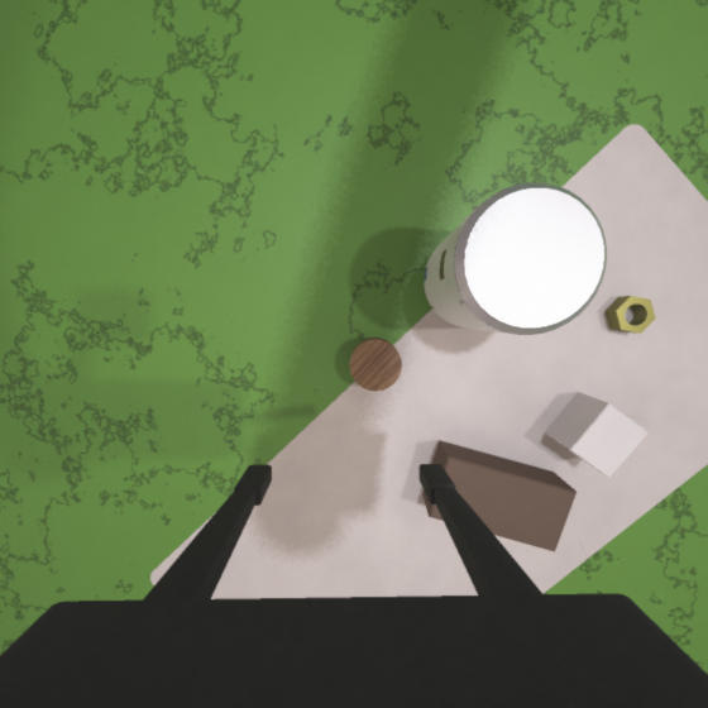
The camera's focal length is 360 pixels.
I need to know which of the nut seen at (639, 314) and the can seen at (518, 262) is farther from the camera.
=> the nut
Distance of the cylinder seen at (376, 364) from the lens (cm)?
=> 27 centimetres
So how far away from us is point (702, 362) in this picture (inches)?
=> 11 inches
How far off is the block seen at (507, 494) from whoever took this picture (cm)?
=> 26 centimetres
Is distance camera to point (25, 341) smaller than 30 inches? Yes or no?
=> yes
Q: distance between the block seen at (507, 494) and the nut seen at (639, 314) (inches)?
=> 7 inches
